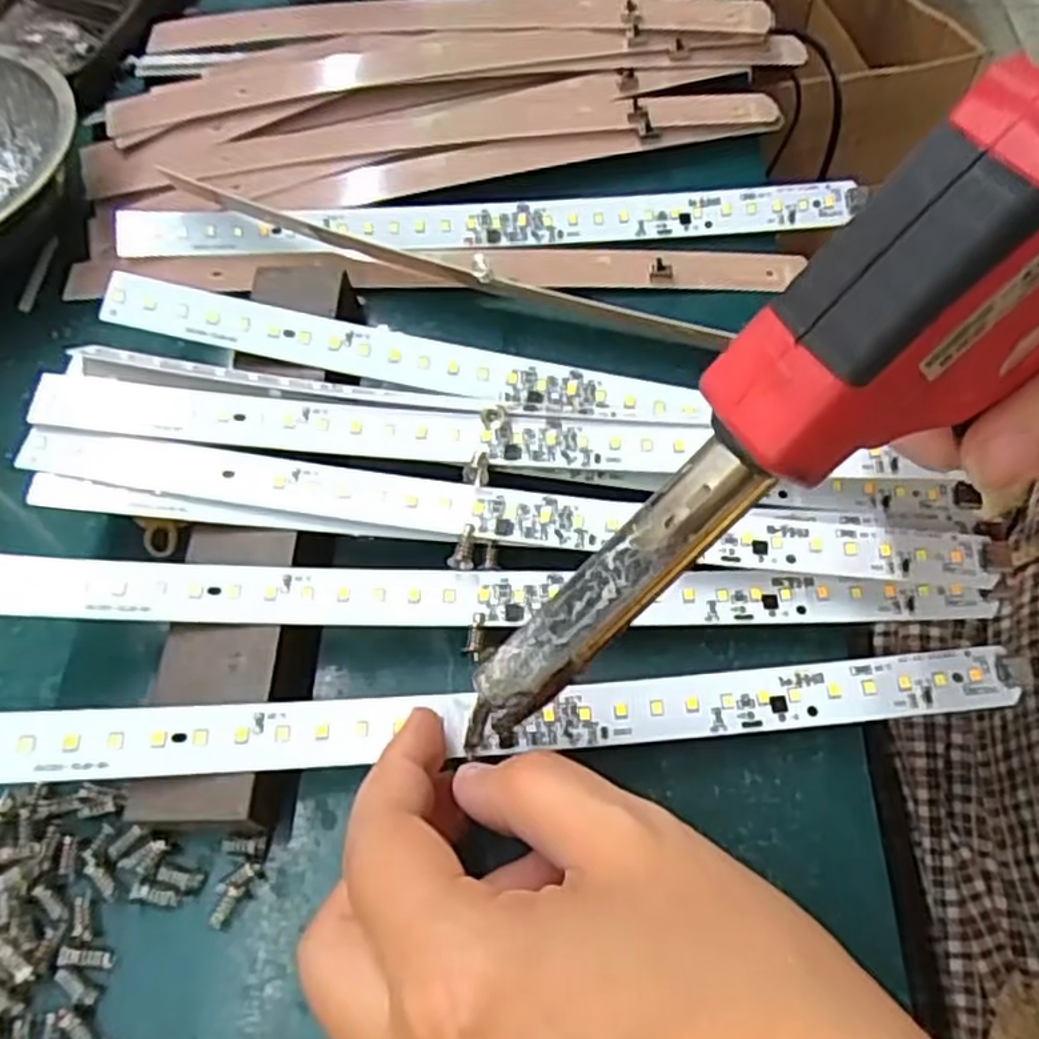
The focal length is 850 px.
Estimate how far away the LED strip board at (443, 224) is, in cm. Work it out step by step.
Edges: (116, 238), (854, 210)
Actual size ≈ 28.8 cm
Size in pixels = √((854 - 116)² + (238 - 210)²) = 739 px
Depth = focal length × actual size / size in pixels = 850 × 28.8 / 739 = 33.1 cm
